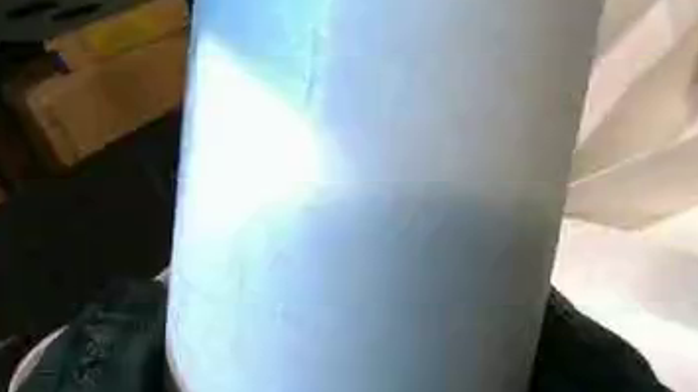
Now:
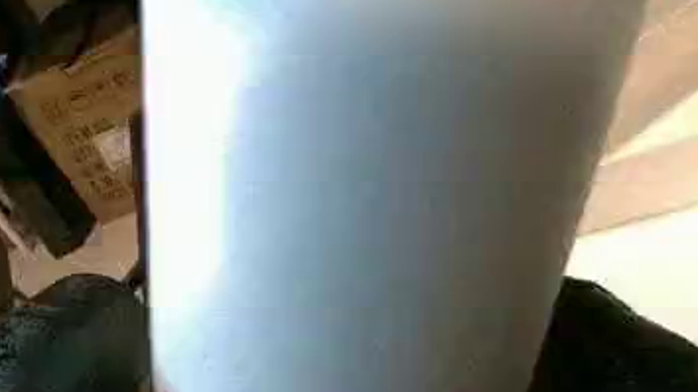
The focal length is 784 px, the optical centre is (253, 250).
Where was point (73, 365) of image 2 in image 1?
on the gripper
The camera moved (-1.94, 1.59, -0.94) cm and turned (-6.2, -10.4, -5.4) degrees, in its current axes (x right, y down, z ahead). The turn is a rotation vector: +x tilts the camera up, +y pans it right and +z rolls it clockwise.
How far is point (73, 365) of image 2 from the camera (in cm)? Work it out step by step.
In image 1: it moves with the camera, so can't triangulate
Depth: about 8.2 cm
